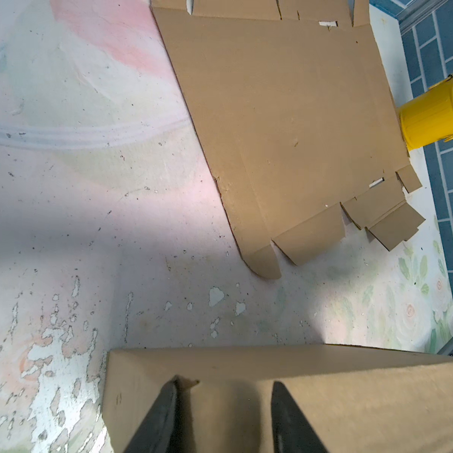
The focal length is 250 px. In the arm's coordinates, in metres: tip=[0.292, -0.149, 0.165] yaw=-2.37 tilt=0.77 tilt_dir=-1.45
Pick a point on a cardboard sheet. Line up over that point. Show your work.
Cardboard sheet: pixel (282, 79)
Where the gripper would land: (218, 394)
Offset right in the image ≈ 0.204 m
Offset up in the image ≈ 0.312 m
Image right, in the arm's axes = (cos(yaw), sin(yaw)) = (cos(-2.37), sin(-2.37)) = (-0.717, -0.697)
Image up, in the arm's axes = (-sin(yaw), cos(yaw)) = (0.697, -0.717)
Move = offset right × image right + offset up × image up = 0.204 × (-0.717, -0.697) + 0.312 × (0.697, -0.717) = (0.071, -0.366) m
Target = tip + move = (0.292, -0.149) + (0.071, -0.366) = (0.363, -0.515) m
Distance to move = √(0.071² + (-0.366)²) = 0.373 m
Lined up before the move (within 0.02 m)? 0.373 ≥ 0.02, so no
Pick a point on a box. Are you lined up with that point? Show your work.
Box: pixel (386, 419)
Where the gripper would land: (218, 394)
Offset right in the image ≈ 0.091 m
Offset up in the image ≈ -0.026 m
Image right, in the arm's axes = (cos(yaw), sin(yaw)) = (cos(-2.37), sin(-2.37)) = (-0.717, -0.697)
Image up, in the arm's axes = (-sin(yaw), cos(yaw)) = (0.697, -0.717)
Move = offset right × image right + offset up × image up = 0.091 × (-0.717, -0.697) + (-0.026) × (0.697, -0.717) = (-0.083, -0.045) m
Target = tip + move = (0.292, -0.149) + (-0.083, -0.045) = (0.209, -0.194) m
Distance to move = √((-0.083)² + (-0.045)²) = 0.094 m
Lined up (within 0.02 m)? 0.094 ≥ 0.02, so no
